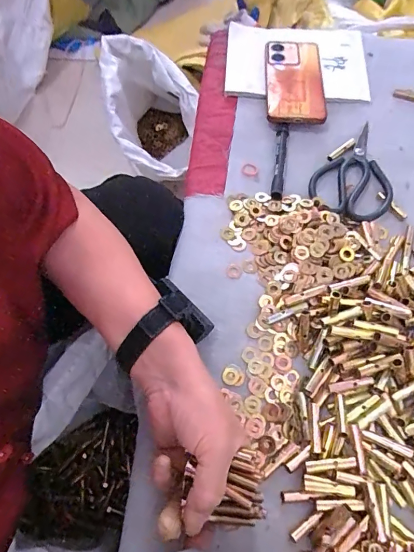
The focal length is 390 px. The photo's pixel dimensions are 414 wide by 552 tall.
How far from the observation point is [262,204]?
0.466 meters

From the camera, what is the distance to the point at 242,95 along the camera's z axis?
1.693 feet

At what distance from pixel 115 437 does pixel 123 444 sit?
0.051 feet

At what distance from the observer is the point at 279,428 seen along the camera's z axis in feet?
1.211

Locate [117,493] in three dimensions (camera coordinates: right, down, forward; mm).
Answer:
(-127, 309, 558)

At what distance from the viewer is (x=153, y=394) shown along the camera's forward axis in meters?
0.335

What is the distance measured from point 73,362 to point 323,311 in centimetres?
27.8

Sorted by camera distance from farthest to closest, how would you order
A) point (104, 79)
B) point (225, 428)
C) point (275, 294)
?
point (104, 79) → point (275, 294) → point (225, 428)

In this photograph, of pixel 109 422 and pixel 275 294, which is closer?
pixel 275 294

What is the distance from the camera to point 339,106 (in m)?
0.529

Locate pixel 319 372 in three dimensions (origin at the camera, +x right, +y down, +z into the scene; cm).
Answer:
(11.0, 9.4, 38.3)

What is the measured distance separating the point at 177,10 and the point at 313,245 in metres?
0.943

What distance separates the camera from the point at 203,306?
0.416m

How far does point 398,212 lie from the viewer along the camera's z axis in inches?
18.24

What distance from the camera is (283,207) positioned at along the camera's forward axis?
1.505 ft

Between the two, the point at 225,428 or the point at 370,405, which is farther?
the point at 370,405

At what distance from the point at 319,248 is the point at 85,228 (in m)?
0.243

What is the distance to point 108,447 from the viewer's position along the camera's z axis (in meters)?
0.576

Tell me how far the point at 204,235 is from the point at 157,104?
2.095ft

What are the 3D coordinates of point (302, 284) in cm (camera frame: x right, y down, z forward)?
(10.1, 0.9, 41.6)

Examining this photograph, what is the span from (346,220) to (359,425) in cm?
22.1

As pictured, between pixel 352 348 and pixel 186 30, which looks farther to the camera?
pixel 186 30

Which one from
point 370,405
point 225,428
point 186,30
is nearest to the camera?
point 225,428
